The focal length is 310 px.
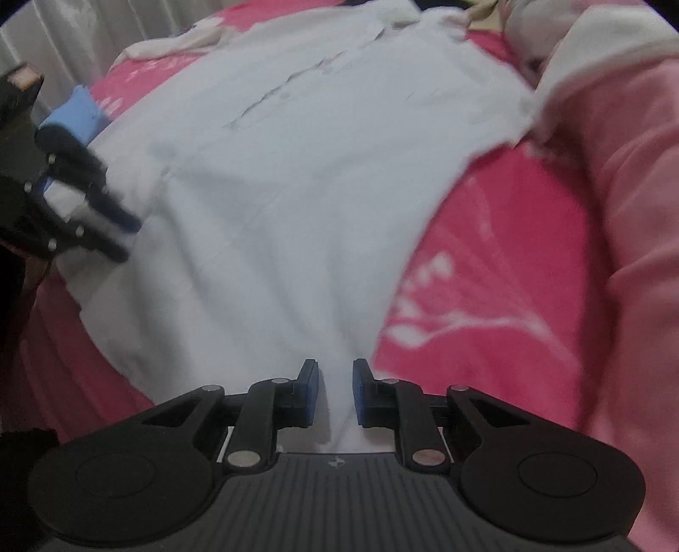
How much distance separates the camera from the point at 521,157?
9.59 inches

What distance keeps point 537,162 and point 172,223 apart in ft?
1.081

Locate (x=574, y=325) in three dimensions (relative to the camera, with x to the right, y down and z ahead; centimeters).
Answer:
(17.0, 2.5, 18.2)

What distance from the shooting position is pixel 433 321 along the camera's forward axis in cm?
18.9

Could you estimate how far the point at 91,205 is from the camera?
8.06 inches

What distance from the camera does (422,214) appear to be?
21.7 centimetres

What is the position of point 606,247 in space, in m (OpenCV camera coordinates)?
(0.226, -0.036, 0.195)

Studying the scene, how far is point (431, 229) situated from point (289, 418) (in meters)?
0.165

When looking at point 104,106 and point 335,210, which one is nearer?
point 335,210

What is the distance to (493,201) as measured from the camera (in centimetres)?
21.8

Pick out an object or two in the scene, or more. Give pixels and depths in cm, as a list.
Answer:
- pink bed [501,255]: 19.9 cm

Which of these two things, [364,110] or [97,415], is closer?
[97,415]

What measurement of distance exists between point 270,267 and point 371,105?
191 mm

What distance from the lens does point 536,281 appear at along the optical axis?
191mm

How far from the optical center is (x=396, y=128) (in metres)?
0.250

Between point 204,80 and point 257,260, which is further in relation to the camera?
point 204,80

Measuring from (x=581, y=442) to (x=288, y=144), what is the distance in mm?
276

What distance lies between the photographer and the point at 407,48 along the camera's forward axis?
0.349m
